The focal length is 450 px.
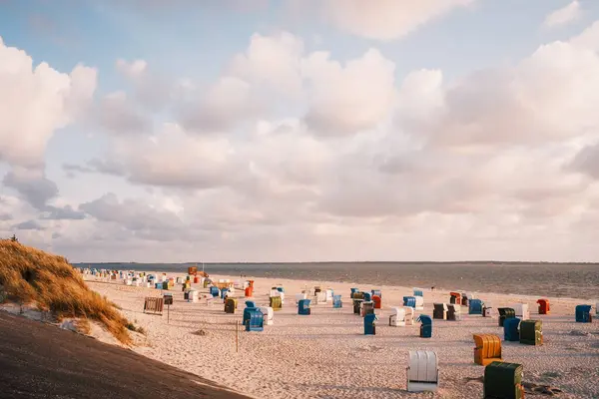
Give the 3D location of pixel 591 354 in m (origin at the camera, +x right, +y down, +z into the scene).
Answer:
(11.78, 6.26, 18.17)

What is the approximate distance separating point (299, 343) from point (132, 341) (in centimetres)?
790

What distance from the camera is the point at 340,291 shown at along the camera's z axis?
56.7m

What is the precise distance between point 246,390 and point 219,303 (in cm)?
2536

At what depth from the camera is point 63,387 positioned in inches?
275

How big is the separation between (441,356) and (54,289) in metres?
14.6

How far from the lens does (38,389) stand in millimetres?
6500

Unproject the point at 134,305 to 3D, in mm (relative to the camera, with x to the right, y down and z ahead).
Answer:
(-11191, 7202, 30516)

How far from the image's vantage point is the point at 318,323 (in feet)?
88.3

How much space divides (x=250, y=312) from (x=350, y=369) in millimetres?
9002

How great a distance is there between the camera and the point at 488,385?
11.5 m

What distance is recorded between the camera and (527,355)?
1805 centimetres

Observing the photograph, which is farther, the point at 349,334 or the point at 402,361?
the point at 349,334

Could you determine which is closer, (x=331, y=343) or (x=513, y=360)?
(x=513, y=360)

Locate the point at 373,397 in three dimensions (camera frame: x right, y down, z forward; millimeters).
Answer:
(2038, 5430, 12344)

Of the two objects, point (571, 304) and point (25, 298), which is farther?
point (571, 304)

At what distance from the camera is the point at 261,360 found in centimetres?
1647

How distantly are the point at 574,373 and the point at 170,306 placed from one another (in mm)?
25882

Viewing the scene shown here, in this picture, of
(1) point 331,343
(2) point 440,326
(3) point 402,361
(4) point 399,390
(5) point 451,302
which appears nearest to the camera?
(4) point 399,390

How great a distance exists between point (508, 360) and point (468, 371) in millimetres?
2867

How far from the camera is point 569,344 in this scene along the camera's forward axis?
20.3 m

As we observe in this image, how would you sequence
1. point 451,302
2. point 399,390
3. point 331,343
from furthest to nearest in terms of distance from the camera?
1. point 451,302
2. point 331,343
3. point 399,390

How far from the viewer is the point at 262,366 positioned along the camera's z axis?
15.4 m
